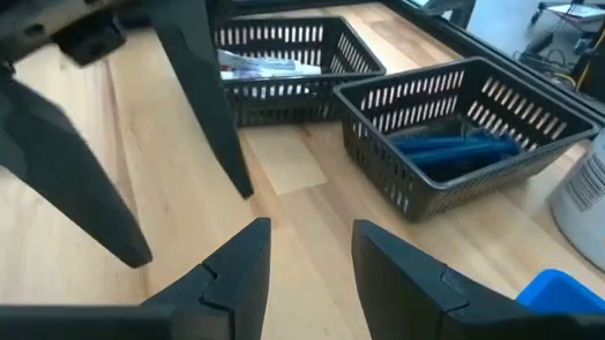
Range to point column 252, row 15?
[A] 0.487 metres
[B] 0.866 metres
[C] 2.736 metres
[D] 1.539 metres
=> A
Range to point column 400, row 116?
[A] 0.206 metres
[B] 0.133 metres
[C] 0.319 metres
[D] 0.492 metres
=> C
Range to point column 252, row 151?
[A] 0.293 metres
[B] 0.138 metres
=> A
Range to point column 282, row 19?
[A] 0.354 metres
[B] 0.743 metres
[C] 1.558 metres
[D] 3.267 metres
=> A
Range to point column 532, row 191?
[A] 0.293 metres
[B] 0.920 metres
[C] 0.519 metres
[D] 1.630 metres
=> A
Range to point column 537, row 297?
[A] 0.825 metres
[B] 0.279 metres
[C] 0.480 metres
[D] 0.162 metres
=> D
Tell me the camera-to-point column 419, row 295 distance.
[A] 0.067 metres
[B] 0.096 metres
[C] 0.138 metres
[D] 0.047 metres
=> A
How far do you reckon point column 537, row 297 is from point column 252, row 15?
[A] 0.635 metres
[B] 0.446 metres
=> B
